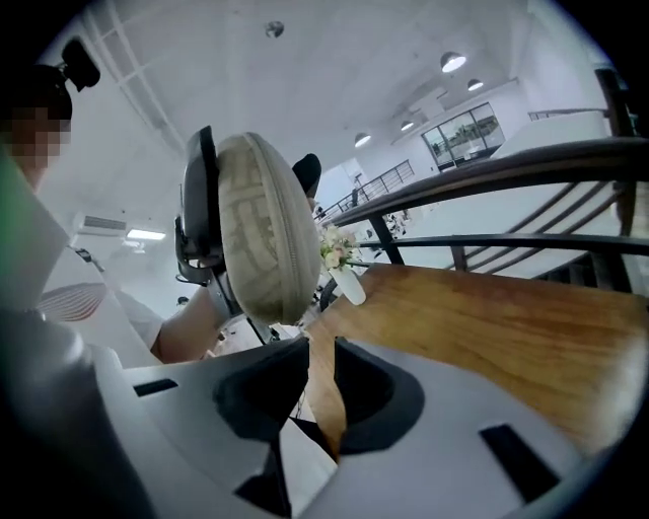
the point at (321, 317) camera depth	27 inches
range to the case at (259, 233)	3 inches
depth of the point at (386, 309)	19 inches
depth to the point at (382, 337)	16 inches
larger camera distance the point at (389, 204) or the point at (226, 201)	The point at (389, 204)
